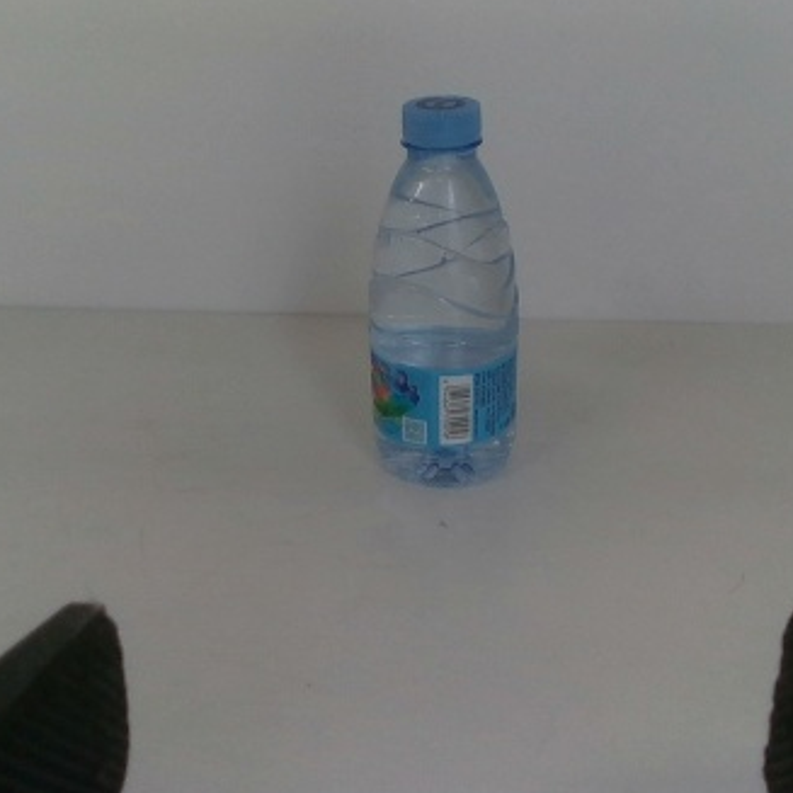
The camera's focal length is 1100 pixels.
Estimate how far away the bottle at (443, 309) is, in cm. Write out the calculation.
True size ≈ 16.8 cm
Opposite edges: (443, 98), (443, 486)
Size in the image = 486 - 98 = 388 px
Depth = focal length × true size / size in the image = 1100 × 16.8 / 388 = 47.6 cm
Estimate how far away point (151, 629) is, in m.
0.412
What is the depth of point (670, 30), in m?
0.577
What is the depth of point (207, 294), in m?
0.674
